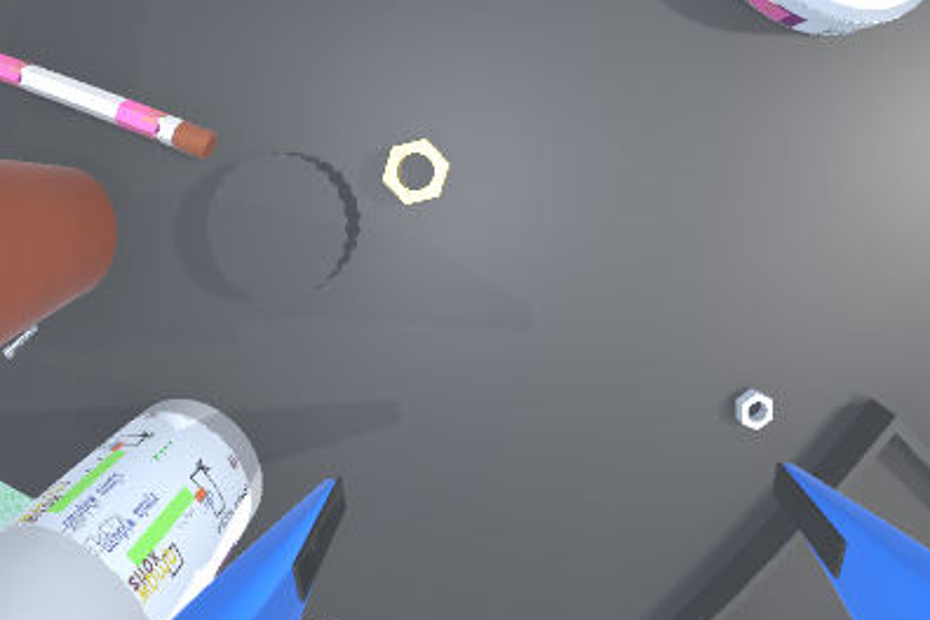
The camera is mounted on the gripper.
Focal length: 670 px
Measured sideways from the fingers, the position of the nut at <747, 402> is 7.7 centimeters right.
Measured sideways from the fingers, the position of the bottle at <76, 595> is 11.7 centimeters left.
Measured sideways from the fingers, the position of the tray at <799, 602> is 12.1 centimeters right.
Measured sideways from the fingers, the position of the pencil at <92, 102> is 16.4 centimeters left.
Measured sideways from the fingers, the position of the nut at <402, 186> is 4.7 centimeters left.
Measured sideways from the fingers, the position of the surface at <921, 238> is 15.2 centimeters right.
